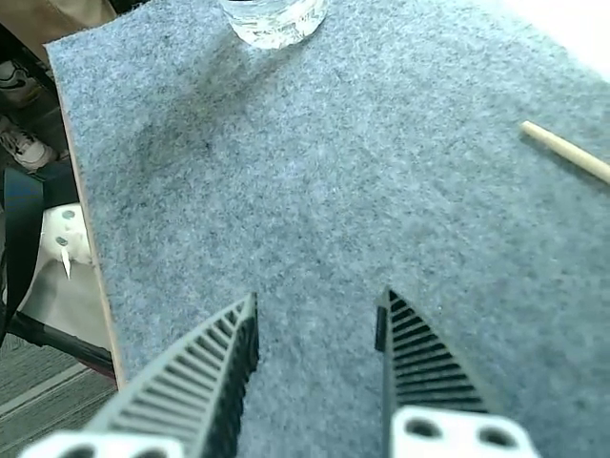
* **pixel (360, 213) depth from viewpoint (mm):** 188
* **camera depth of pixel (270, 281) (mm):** 186
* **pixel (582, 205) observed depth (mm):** 165
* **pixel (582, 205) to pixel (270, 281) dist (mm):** 127
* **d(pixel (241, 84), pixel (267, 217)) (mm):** 87
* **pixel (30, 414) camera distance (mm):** 950
